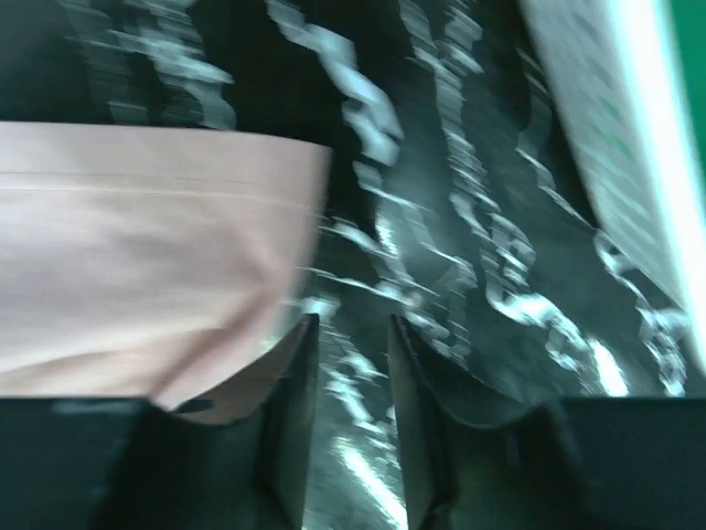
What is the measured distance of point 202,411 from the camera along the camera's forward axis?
2.81 inches

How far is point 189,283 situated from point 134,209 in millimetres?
33

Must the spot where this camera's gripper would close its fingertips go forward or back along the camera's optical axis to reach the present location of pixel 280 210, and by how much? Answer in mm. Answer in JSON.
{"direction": "forward", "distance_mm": 21}

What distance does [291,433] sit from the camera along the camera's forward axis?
106 millimetres

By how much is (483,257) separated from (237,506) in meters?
0.159

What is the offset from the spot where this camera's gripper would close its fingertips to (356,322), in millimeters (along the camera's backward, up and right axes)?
(-57, -6, 1)

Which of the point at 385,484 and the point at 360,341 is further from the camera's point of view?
the point at 385,484

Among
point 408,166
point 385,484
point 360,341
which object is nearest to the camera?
point 408,166

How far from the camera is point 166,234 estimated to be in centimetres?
15.8

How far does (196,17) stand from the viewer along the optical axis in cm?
15.0

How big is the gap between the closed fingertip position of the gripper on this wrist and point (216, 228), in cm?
6.3

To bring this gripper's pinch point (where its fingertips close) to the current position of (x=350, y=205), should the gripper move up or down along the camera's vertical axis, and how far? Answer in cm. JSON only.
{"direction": "up", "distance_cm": 4.6}

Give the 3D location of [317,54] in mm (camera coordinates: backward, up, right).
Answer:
(-159, 79, -15)

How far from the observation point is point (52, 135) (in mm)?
152

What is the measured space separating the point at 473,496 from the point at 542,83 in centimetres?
16.3

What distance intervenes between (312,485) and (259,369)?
0.179 m

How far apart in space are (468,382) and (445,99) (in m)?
0.120

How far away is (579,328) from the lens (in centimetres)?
22.0

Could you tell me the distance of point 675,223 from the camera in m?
0.100

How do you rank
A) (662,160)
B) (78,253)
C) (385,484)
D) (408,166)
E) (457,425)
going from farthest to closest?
(385,484) > (408,166) > (78,253) > (662,160) > (457,425)

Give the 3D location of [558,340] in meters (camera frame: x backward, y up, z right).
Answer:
(-0.222, -0.037, 0.104)

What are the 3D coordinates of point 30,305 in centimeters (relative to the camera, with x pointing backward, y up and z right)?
(-15.6, -1.3, -12.0)

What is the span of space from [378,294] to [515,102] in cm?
9.9

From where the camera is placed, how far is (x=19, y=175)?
147mm

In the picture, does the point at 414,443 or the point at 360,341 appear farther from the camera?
the point at 360,341

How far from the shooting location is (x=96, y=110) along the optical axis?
0.521 ft

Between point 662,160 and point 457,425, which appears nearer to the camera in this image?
point 457,425
